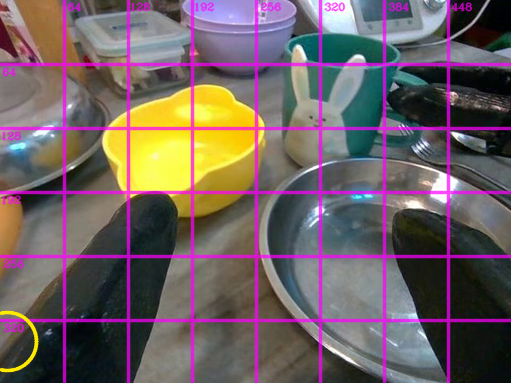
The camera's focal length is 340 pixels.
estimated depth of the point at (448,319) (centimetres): 7
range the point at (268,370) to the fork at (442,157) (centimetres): 24
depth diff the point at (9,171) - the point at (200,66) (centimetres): -22
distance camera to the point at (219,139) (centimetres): 27
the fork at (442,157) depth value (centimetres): 29
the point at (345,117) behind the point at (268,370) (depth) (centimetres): 7
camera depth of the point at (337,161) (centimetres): 23
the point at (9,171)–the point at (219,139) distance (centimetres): 14
